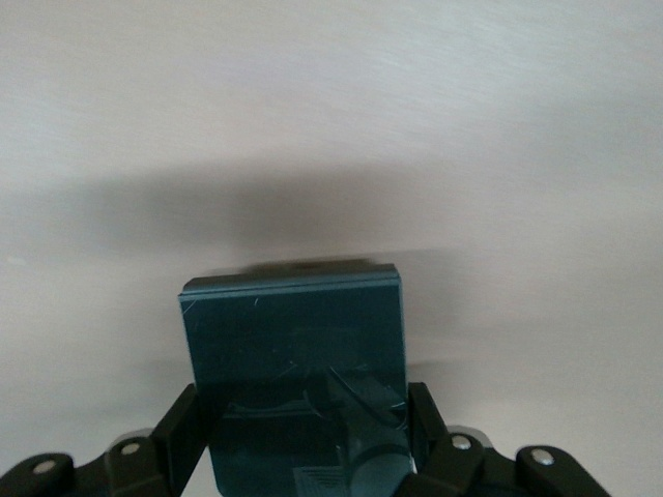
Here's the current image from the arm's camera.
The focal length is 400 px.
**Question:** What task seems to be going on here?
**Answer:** A gripper seems to be grasping or handling a dark, glossy rectangular object over a pale surface.

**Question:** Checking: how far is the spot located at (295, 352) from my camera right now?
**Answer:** 0.127 m.

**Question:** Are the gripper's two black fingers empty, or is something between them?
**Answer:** Something is between them

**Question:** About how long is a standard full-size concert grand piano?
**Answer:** A concert grand piano is about 2.7 metres (9 feet) long.

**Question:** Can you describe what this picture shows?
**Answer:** A dark teal, shiny rectangular object sits between two black gripper fingers, with a plain pale surface and soft shadows behind it.

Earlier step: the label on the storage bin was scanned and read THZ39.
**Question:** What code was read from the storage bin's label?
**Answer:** The storage bin's label read THZ39.

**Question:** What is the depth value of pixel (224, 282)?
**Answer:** 0.129 m.

